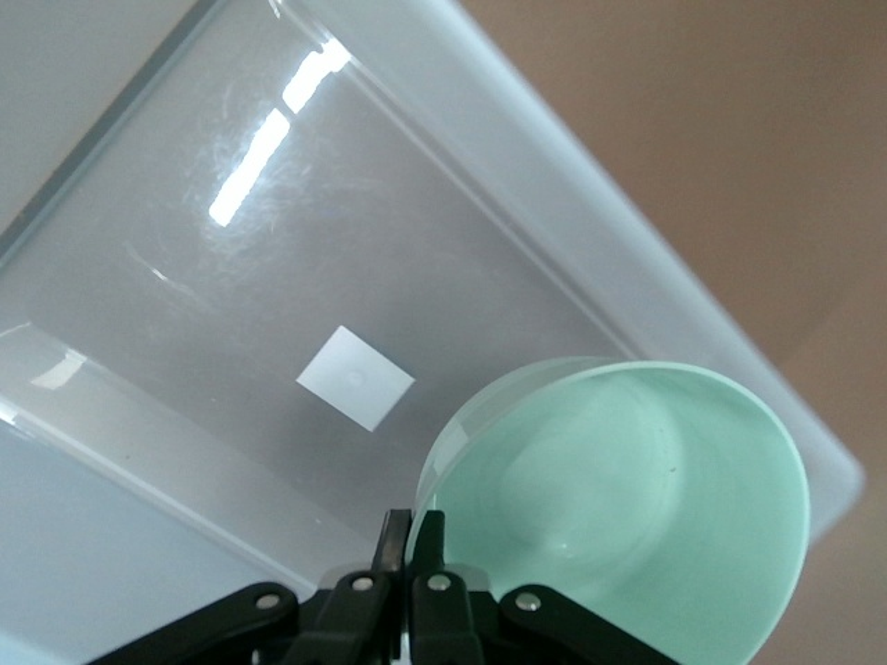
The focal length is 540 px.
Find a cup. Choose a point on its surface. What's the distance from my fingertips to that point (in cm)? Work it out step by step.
Where the fingertips would meet: at (414, 541), depth ≈ 16.4 cm
Cup: at (639, 488), depth ≈ 19.5 cm
Forward = object depth − fingertip depth = 19.5 − 16.4 = 3.1 cm
Right of the fingertips ≈ 8.0 cm
Down from the fingertips ≈ -0.8 cm
Straight-line distance = √(forward² + right² + down²) = √(3.1² + 8.0² + (-0.8)²) = 8.6 cm
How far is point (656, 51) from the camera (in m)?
0.251
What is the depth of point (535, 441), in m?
0.188
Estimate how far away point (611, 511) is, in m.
0.197
